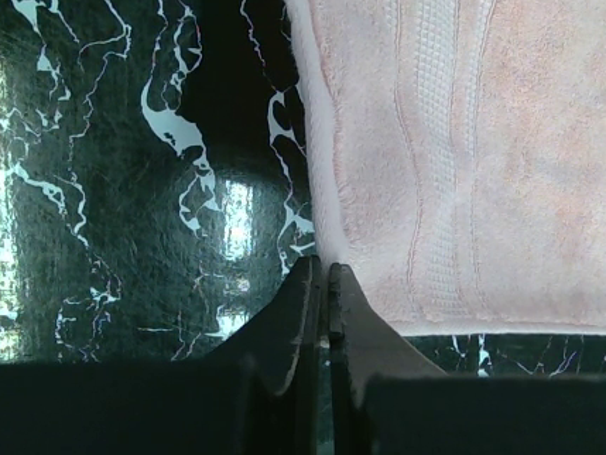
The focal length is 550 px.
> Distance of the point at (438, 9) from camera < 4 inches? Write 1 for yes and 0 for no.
0
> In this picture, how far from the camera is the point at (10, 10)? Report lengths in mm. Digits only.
208
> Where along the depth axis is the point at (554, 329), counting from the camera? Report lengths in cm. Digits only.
33.4
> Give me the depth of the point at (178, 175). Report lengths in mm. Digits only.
247
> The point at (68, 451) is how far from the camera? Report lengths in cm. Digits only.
3.3
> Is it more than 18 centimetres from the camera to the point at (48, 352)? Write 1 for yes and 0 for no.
1
